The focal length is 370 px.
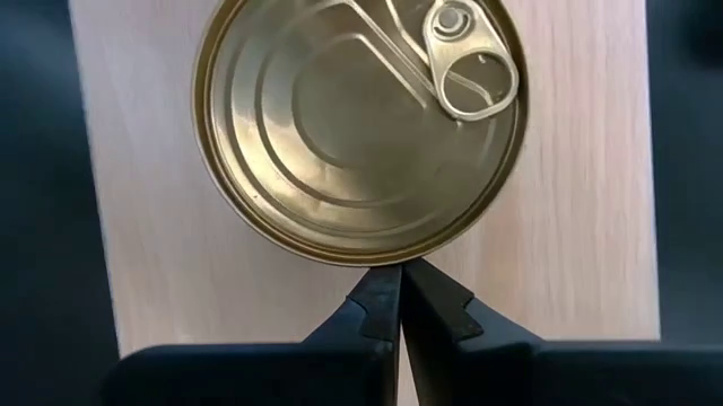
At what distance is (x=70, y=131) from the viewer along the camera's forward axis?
5.17 inches

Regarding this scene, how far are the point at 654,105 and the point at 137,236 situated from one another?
19.0 cm

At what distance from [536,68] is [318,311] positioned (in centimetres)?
11.2

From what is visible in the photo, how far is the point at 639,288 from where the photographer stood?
13.3 cm

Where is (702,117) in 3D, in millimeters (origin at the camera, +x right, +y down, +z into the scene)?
(121, -31, 131)

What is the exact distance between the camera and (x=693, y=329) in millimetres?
139

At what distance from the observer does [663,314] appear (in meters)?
0.137

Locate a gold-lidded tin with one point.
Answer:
(359,124)

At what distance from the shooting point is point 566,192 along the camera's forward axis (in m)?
0.127

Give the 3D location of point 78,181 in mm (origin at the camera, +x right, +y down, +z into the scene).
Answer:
(-105, -9, 133)

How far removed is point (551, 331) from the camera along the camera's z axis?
13.3cm

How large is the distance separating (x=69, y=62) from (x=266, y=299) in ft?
0.360

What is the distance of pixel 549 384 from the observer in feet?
0.115

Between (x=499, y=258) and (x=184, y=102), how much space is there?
0.123 meters

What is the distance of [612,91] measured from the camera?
0.127 m
